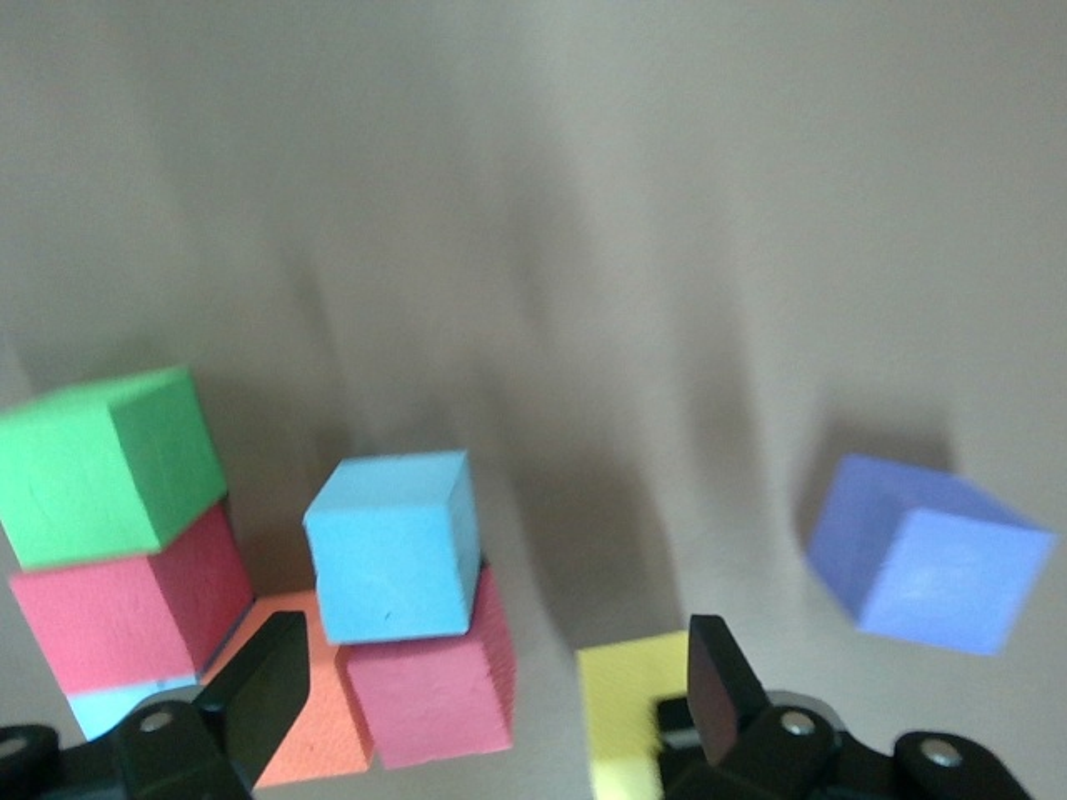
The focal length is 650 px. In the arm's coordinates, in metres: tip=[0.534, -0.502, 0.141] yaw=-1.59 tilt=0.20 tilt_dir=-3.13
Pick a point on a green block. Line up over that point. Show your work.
Green block: pixel (109, 462)
Going straight down, the gripper lands at: (514, 450)
Error right in the image ≈ -0.153 m
Error up in the image ≈ 0.020 m
Image right, in the arm's axes = (cos(yaw), sin(yaw)) = (cos(-1.59), sin(-1.59)) = (-0.019, -1.000)
Image up, in the arm's axes = (-sin(yaw), cos(yaw)) = (1.000, -0.019)
Move = error right × image right + error up × image up = -0.153 × (-0.019, -1.000) + 0.020 × (1.000, -0.019) = (0.023, 0.153) m
Goal = tip + move = (0.534, -0.502) + (0.023, 0.153) = (0.557, -0.349) m
Distance to move = √(0.023² + 0.153²) = 0.155 m
Lined up before the move (within 0.02 m)? 0.155 ≥ 0.02, so no
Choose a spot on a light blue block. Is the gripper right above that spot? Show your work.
Light blue block: pixel (102, 709)
Going straight down, the gripper lands at: (514, 450)
Error right in the image ≈ -0.181 m
Error up in the image ≈ -0.094 m
Image right, in the arm's axes = (cos(yaw), sin(yaw)) = (cos(-1.59), sin(-1.59)) = (-0.019, -1.000)
Image up, in the arm's axes = (-sin(yaw), cos(yaw)) = (1.000, -0.019)
Move = error right × image right + error up × image up = -0.181 × (-0.019, -1.000) + (-0.094) × (1.000, -0.019) = (-0.091, 0.183) m
Goal = tip + move = (0.534, -0.502) + (-0.091, 0.183) = (0.443, -0.319) m
Distance to move = √((-0.091)² + 0.183²) = 0.204 m
Lined up (within 0.02 m)? 0.204 ≥ 0.02, so no
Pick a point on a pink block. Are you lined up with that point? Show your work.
Pink block: pixel (142, 617)
Going straight down, the gripper lands at: (514, 450)
Error right in the image ≈ -0.155 m
Error up in the image ≈ -0.049 m
Image right, in the arm's axes = (cos(yaw), sin(yaw)) = (cos(-1.59), sin(-1.59)) = (-0.019, -1.000)
Image up, in the arm's axes = (-sin(yaw), cos(yaw)) = (1.000, -0.019)
Move = error right × image right + error up × image up = -0.155 × (-0.019, -1.000) + (-0.049) × (1.000, -0.019) = (-0.046, 0.156) m
Goal = tip + move = (0.534, -0.502) + (-0.046, 0.156) = (0.488, -0.346) m
Distance to move = √((-0.046)² + 0.156²) = 0.163 m
Lined up (within 0.02 m)? 0.163 ≥ 0.02, so no
